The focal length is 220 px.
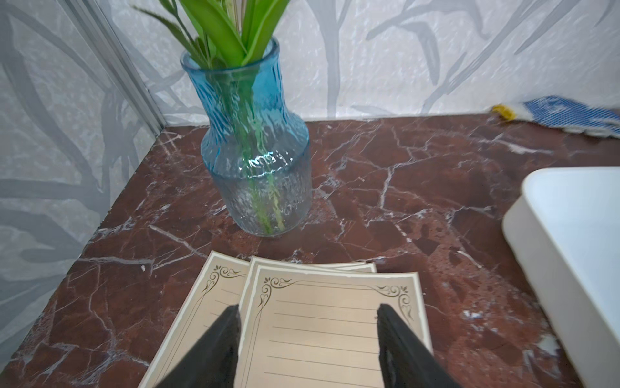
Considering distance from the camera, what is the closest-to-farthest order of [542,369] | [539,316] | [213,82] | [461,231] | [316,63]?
[213,82], [542,369], [539,316], [461,231], [316,63]

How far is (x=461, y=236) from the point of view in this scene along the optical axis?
281 mm

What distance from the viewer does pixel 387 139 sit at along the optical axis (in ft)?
1.328

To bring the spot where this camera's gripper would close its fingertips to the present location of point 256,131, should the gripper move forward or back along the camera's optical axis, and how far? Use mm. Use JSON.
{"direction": "forward", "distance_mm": 106}

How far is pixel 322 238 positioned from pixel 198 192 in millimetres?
210

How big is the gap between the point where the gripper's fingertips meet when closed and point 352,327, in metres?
0.157

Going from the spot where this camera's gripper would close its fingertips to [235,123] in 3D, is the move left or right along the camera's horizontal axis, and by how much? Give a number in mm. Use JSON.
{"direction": "left", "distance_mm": 65}

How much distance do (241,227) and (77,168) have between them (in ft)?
0.935

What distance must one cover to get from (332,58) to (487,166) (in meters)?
0.319

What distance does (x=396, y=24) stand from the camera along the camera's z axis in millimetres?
368

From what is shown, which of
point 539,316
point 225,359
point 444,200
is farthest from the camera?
point 444,200

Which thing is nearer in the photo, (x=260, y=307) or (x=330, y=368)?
(x=330, y=368)

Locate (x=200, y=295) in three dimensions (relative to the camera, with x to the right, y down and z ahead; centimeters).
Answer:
(-12.5, 11.0, 24.8)

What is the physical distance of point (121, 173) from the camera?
41.1 cm

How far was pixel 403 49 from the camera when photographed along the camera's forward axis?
15.56 inches

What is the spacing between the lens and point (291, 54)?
39.8 cm

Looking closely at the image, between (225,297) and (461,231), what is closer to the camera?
(225,297)

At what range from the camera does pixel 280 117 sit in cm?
21.3

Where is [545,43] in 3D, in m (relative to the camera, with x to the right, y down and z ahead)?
(0.425, -0.251, 0.389)

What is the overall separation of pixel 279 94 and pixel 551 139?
494 mm

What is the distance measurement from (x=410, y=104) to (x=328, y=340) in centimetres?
45.0

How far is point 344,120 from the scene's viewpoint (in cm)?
44.6

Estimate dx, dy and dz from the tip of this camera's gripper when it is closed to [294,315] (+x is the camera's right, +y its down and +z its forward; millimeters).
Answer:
(-16, 73, 138)

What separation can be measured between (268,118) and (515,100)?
21.93 inches

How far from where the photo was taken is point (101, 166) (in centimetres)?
37.4

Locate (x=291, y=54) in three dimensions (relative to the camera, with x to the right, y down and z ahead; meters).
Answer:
(-0.032, -0.238, 0.398)

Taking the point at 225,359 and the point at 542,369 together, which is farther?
the point at 542,369
